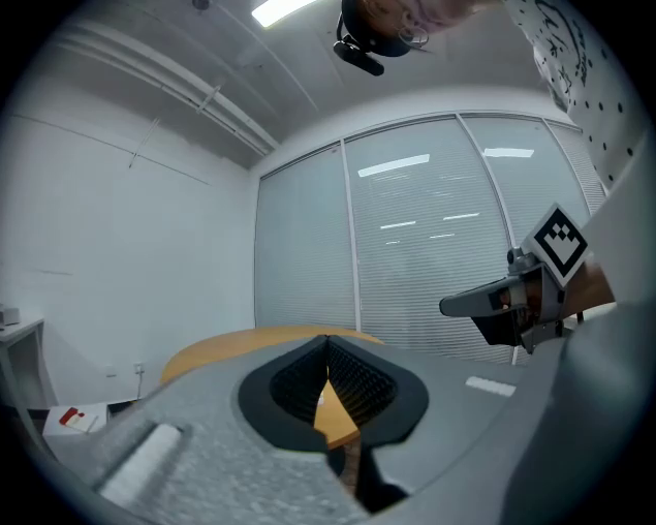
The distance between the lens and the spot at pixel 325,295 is 122 cm.
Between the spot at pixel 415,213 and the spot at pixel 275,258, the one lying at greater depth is the spot at pixel 275,258.
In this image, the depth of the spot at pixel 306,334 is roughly 96 cm.
